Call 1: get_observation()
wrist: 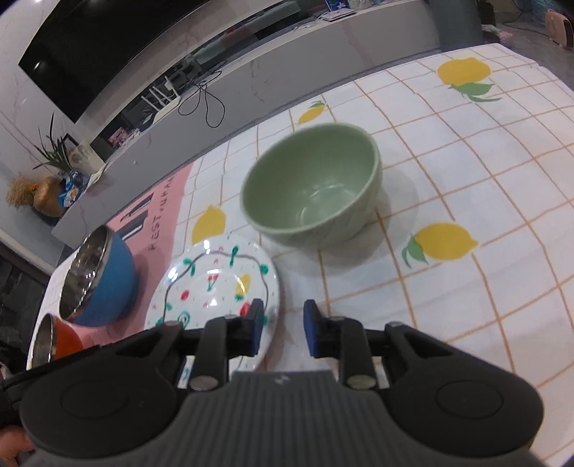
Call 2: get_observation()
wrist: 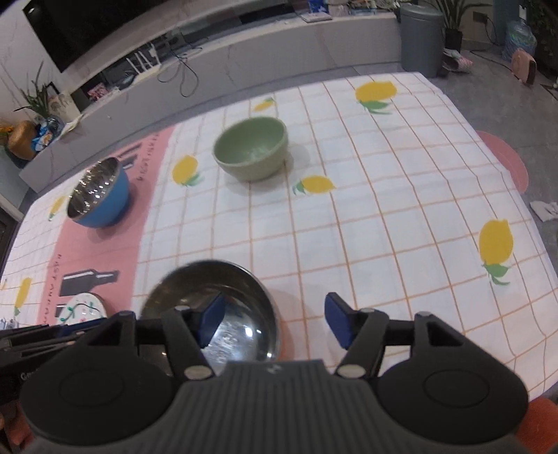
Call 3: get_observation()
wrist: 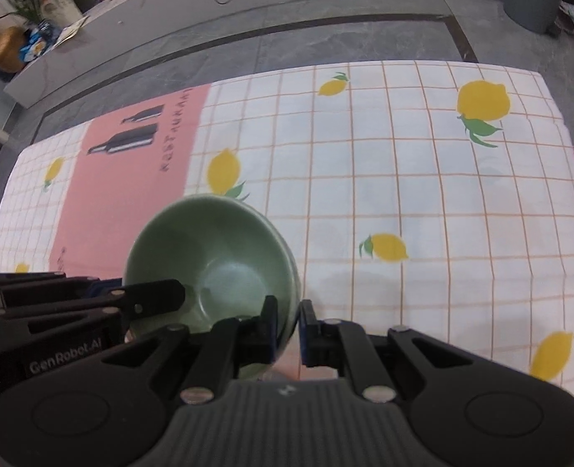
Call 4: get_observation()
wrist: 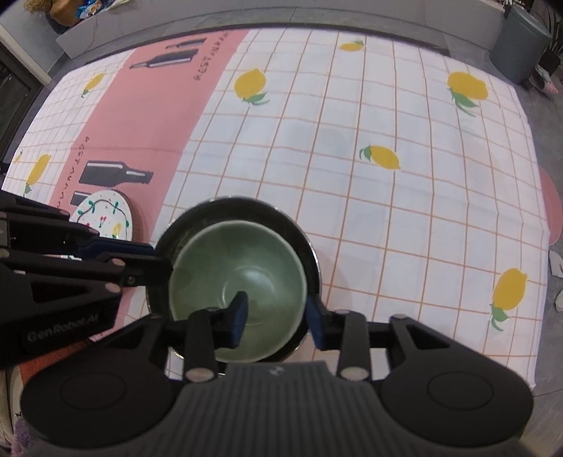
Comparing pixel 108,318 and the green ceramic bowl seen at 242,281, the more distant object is the green ceramic bowl seen at 242,281.
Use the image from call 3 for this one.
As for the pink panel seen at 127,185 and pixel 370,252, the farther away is the pink panel seen at 127,185.
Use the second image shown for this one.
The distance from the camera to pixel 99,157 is one thousand four hundred ninety-five millimetres.
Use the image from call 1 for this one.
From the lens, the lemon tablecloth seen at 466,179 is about one hundred sixty-four millimetres away.
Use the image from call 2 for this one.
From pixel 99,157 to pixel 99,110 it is three hundred sixty millimetres.
